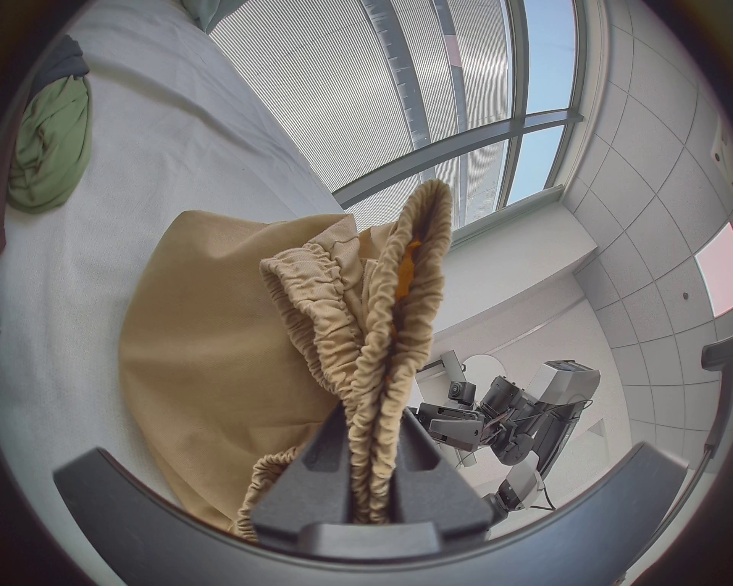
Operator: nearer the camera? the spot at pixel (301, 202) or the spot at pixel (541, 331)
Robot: Closer: the spot at pixel (301, 202)
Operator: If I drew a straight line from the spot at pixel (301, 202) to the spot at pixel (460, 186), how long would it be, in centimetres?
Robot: The distance is about 158.8 centimetres.
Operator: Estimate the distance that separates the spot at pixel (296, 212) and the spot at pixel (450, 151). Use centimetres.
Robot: Close to 129.1 centimetres.
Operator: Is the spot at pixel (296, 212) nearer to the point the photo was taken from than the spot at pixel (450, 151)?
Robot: yes
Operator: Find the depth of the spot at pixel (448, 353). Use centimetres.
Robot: It's about 218.6 centimetres away.
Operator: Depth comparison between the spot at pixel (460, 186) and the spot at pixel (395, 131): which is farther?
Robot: The spot at pixel (460, 186) sits farther back.
